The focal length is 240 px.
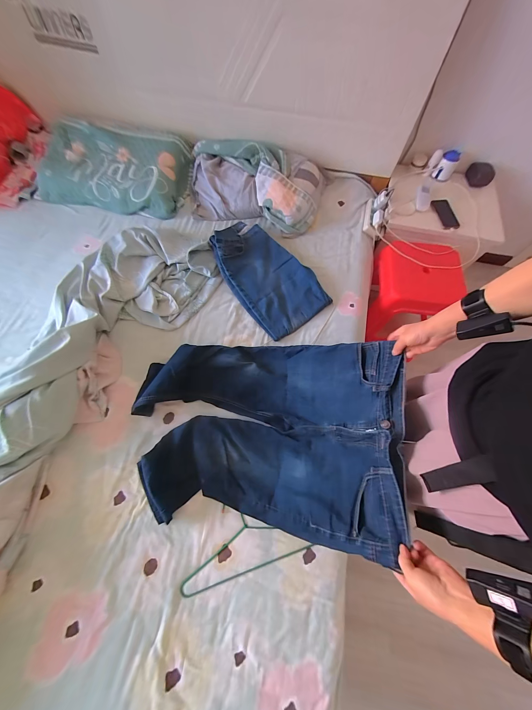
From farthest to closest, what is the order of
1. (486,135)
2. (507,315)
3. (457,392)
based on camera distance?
(486,135)
(457,392)
(507,315)

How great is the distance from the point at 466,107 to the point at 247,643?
192.9cm

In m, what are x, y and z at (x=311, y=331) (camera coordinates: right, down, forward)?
(0.169, -0.087, 0.886)

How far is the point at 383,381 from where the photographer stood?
58.7 cm

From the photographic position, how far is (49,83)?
1.01 meters

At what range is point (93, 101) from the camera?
41.78 inches

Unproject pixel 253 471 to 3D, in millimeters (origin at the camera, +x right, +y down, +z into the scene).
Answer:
(-36, 351, 718)

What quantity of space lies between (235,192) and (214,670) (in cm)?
150.6

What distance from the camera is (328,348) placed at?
27.95 inches

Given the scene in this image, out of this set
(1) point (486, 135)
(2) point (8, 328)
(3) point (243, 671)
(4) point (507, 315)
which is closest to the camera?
(4) point (507, 315)

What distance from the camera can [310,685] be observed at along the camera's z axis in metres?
0.56

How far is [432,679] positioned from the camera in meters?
0.85

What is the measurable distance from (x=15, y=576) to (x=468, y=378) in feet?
3.86

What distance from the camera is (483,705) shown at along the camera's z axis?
2.710ft

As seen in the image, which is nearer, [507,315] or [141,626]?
[507,315]

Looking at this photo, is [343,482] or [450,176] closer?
[343,482]

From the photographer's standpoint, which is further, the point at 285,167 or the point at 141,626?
the point at 285,167

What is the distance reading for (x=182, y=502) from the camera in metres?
0.67

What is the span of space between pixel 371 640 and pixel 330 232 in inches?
64.10

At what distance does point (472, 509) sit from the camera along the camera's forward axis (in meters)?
0.38

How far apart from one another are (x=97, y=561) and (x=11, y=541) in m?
0.22

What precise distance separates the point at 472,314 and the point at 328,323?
49.3 centimetres

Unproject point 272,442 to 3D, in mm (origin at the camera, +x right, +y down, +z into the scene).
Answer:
(21, 271, 739)
